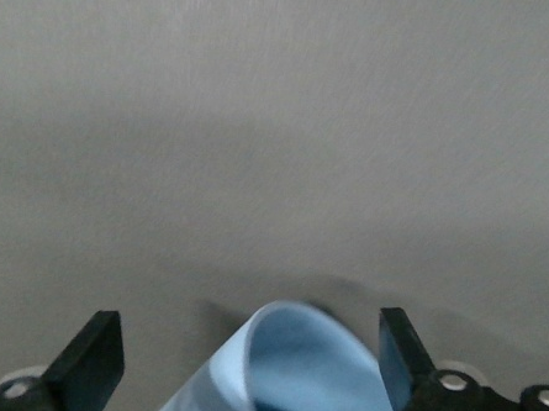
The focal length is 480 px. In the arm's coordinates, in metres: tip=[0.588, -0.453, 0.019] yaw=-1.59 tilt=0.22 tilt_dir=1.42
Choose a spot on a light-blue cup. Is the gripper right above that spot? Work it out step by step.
Light-blue cup: pixel (294, 385)
Spot straight below the gripper: (252, 344)
Offset right in the picture ≈ 0.010 m
Offset up in the picture ≈ -0.024 m
Picture right, in the arm's axes = (cos(yaw), sin(yaw)) = (cos(-1.59), sin(-1.59)) = (-0.019, -1.000)
Picture up, in the arm's axes = (-sin(yaw), cos(yaw)) = (1.000, -0.019)
Move = offset right · picture right + offset up · picture up = 0.010 · (-0.019, -1.000) + (-0.024) · (1.000, -0.019) = (-0.024, -0.010) m
Target = tip + move = (0.588, -0.453) + (-0.024, -0.010) = (0.564, -0.463) m
Distance to move = √((-0.024)² + (-0.010)²) = 0.026 m
Lined up (within 0.02 m)? 0.026 ≥ 0.02, so no
